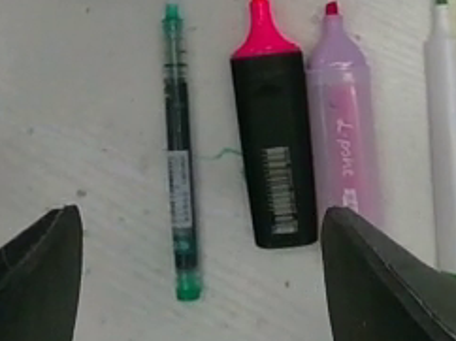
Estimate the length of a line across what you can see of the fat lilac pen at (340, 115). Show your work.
True size ≈ 2.2 cm
Opposite edges: (311, 118), (371, 112)
Size in the image = √((371 − 311)² + (118 − 112)²) = 60 px
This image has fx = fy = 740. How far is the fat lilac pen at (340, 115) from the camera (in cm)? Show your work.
Distance = focal length × true size ÷ size in the image = 740 × 2.2 ÷ 60 = 27.1 cm
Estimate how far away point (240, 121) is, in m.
0.279
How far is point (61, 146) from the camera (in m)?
0.301
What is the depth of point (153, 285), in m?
0.294
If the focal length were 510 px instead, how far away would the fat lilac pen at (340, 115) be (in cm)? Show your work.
Distance = focal length × true size ÷ size in the image = 510 × 2.2 ÷ 60 = 18.7 cm
